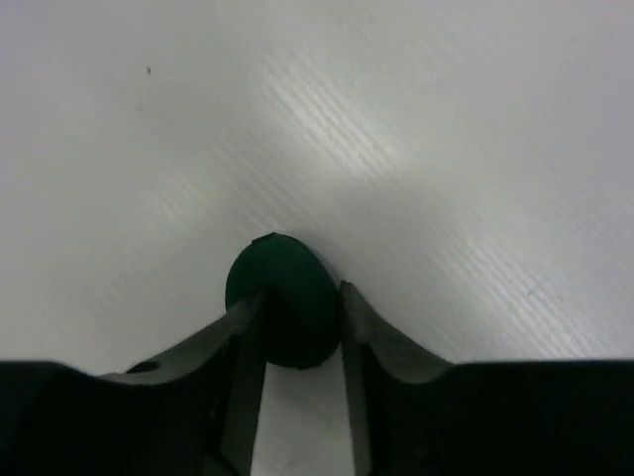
**So how far away from us is the surface at (x=415, y=53) in this picture?
Options: 18.5 inches | 33.6 inches | 5.6 inches | 10.2 inches**
5.6 inches

**What's the length of the vector from the surface at (x=415, y=53) to the surface at (x=296, y=168)?
Options: 4.0 inches | 2.4 inches**
2.4 inches

**how far away is the surface at (x=583, y=28) from the camera in this shot
Options: 9.4 inches | 5.3 inches**
5.3 inches

**distance from camera to the surface at (x=296, y=168)?
Options: 6.0 inches | 3.4 inches**
6.0 inches

**I'm wondering how far the surface at (x=310, y=297) is from the surface at (x=272, y=118).
Options: 1.9 inches | 2.7 inches**
2.7 inches

**How far is the surface at (x=210, y=181) away from the surface at (x=614, y=85)?
Options: 1.5 inches | 3.0 inches | 6.0 inches**
6.0 inches

**Does the surface at (x=210, y=181) fall at a range of less than 4.9 inches from the camera?
Options: No | Yes**
No

**Less than 12 inches from the camera: is that where the surface at (x=614, y=85) is?
Options: No | Yes**
Yes

